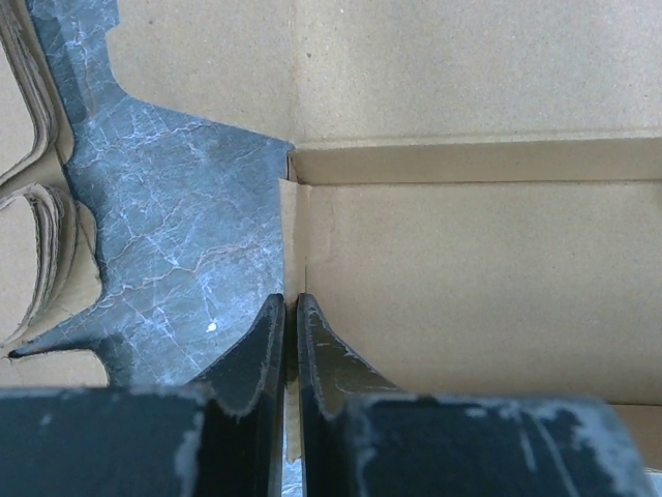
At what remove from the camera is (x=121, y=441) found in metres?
0.031

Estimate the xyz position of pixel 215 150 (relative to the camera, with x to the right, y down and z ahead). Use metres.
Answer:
(-0.049, -0.041, 0.186)

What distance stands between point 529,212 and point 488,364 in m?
0.063

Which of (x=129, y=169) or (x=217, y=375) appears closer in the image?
(x=217, y=375)

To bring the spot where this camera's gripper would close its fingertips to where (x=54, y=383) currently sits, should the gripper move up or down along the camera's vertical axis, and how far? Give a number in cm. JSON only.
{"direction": "down", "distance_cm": 4.1}

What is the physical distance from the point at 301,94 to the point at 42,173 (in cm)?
12.6

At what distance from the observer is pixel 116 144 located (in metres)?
0.187

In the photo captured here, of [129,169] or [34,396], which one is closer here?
[34,396]

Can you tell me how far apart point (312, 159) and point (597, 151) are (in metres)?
0.086

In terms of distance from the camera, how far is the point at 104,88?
0.610 ft

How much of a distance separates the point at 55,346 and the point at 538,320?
210 millimetres

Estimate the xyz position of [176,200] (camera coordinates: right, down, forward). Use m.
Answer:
(-0.067, -0.021, 0.188)

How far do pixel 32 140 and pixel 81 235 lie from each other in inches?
1.68

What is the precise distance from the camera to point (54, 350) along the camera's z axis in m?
0.196

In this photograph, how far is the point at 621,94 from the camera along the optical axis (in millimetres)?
126

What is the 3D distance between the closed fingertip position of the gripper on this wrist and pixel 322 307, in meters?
0.037

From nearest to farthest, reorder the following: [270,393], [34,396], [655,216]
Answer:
[34,396] < [270,393] < [655,216]

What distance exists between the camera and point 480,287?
0.183m

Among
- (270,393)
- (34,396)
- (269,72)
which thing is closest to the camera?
(34,396)

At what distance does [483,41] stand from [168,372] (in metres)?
0.174

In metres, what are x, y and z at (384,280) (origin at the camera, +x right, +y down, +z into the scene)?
(0.021, 0.013, 0.183)

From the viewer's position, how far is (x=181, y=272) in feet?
0.625

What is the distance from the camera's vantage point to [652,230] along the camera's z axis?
0.586 feet

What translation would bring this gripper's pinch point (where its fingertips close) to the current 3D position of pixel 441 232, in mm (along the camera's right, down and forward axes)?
(56, -25, 33)

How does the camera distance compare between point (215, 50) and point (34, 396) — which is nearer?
point (34, 396)

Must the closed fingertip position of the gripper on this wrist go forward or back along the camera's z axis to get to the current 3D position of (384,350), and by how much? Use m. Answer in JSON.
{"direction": "forward", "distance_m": 0.038}

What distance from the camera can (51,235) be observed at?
0.161 meters
